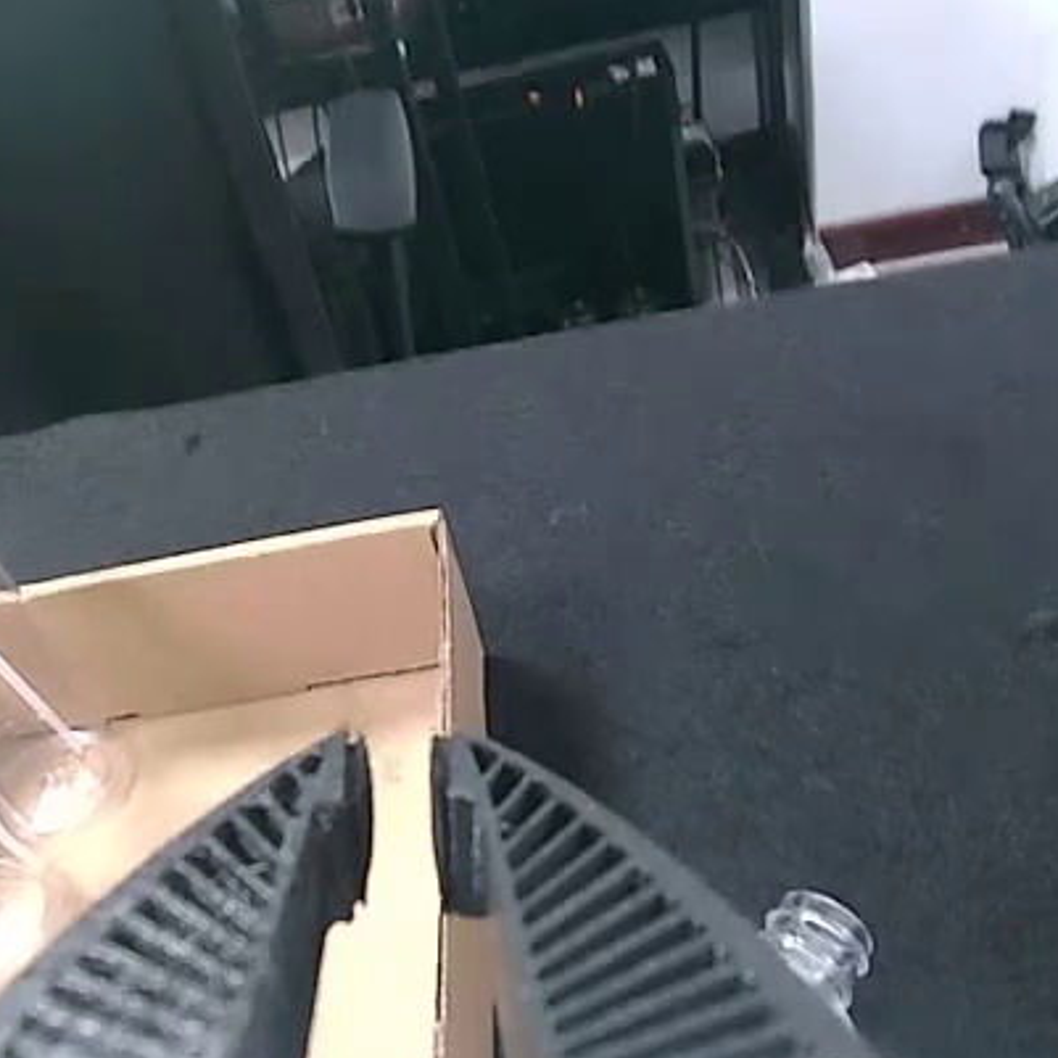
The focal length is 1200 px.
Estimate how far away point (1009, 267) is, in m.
0.37
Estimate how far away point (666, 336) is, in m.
0.39
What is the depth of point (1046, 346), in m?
0.34
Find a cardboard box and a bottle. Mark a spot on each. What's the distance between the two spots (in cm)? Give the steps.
Cardboard box: pixel (220, 660), depth ≈ 32.1 cm
Bottle: pixel (824, 940), depth ≈ 23.2 cm
Offset across the image ≈ 14.3 cm
Depth offset = 32.1 - 23.2 = 8.9 cm
Distance = √(offset across the image² + depth offset²) = √(14.3² + 8.9²) = 16.8 cm
